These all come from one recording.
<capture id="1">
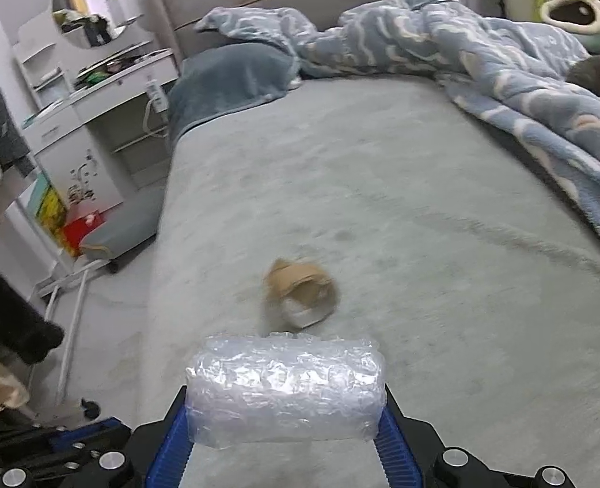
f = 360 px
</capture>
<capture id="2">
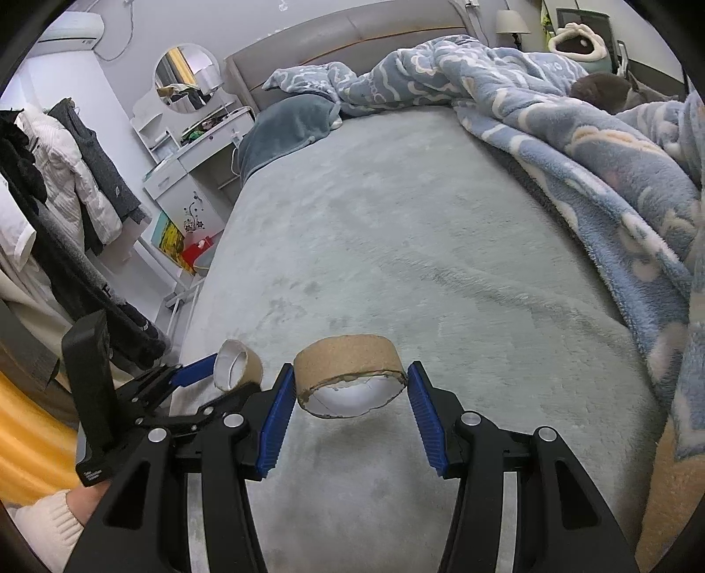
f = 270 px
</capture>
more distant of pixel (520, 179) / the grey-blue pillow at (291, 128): the grey-blue pillow at (291, 128)
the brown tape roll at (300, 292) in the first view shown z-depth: 9.6 in
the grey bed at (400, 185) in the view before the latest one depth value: 15.8 in
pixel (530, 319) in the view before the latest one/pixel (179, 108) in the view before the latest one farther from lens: pixel (179, 108) in the view before the latest one
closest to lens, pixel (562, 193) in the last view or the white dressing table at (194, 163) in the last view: pixel (562, 193) in the last view
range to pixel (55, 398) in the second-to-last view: 30.8 in
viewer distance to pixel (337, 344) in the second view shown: 4.1 in
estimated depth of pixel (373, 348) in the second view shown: 4.2 in
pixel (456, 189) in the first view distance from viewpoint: 14.6 in
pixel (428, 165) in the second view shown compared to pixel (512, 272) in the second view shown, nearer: pixel (512, 272) in the second view shown
